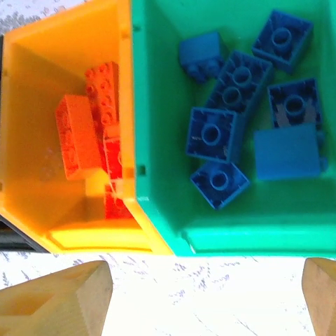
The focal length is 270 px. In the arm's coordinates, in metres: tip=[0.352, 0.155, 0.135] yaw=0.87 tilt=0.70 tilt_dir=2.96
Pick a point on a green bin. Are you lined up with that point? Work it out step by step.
Green bin: pixel (257, 241)
Spot straight below the gripper: (255, 244)
Gap right in the picture ≈ 0.001 m
Gap up in the picture ≈ 0.002 m
Picture right, in the arm's axes = (cos(yaw), sin(yaw)) = (cos(0.87), sin(0.87)) = (0.645, 0.764)
Picture up, in the arm's axes = (-sin(yaw), cos(yaw)) = (-0.764, 0.645)
Move = gap right × picture right + gap up × picture up = 0.001 × (0.645, 0.764) + 0.002 × (-0.764, 0.645) = (-0.001, 0.002) m
Goal = tip + move = (0.352, 0.155) + (-0.001, 0.002) = (0.351, 0.157) m
Length of the move = √((-0.001)² + 0.002²) = 0.002 m
Lined up (within 0.02 m)? 0.002 < 0.02, so yes
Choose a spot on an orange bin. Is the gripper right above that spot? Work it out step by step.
Orange bin: pixel (48, 52)
Spot straight below the gripper: (255, 244)
Gap right in the picture ≈ -0.160 m
Gap up in the picture ≈ 0.153 m
Picture right, in the arm's axes = (cos(yaw), sin(yaw)) = (cos(0.87), sin(0.87)) = (0.645, 0.764)
Picture up, in the arm's axes = (-sin(yaw), cos(yaw)) = (-0.764, 0.645)
Move = gap right × picture right + gap up × picture up = -0.160 × (0.645, 0.764) + 0.153 × (-0.764, 0.645) = (-0.220, -0.024) m
Goal = tip + move = (0.352, 0.155) + (-0.220, -0.024) = (0.132, 0.131) m
Length of the move = √((-0.220)² + (-0.024)²) = 0.221 m
Lined up (within 0.02 m)? 0.221 ≥ 0.02, so no
